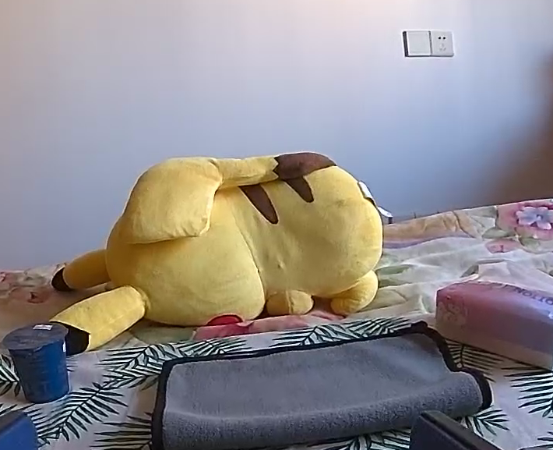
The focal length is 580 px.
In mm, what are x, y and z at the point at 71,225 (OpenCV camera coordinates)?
(-618, -4, 1679)

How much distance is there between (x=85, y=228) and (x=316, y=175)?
3.648 feet

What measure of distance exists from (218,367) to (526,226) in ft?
2.330

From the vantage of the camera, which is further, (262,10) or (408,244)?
(262,10)

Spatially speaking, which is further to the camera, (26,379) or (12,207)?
(12,207)

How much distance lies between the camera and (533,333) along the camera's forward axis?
51.8cm

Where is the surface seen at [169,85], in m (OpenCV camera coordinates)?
(-0.304, -0.408, 1.631)

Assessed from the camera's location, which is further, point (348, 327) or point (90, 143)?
point (90, 143)

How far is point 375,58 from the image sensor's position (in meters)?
1.682

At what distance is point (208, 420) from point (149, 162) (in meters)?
1.325

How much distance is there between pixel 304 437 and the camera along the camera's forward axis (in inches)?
16.79

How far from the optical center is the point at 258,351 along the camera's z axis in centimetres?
58.2

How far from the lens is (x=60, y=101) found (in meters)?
1.597

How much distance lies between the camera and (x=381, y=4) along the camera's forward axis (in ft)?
5.410

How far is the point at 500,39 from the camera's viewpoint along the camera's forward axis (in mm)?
1704

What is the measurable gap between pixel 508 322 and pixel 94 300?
0.461 m

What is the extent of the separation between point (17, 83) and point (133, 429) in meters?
1.412

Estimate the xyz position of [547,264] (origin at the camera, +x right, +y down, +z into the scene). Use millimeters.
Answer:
(432, 55, 851)

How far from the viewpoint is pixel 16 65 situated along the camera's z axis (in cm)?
155.4

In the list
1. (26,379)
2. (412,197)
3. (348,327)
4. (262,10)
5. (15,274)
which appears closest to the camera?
(26,379)

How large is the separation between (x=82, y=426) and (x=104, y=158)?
4.219 feet

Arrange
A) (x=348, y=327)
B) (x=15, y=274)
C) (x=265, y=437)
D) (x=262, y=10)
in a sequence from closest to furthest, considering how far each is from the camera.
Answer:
(x=265, y=437) → (x=348, y=327) → (x=15, y=274) → (x=262, y=10)

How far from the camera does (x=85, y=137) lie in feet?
5.348
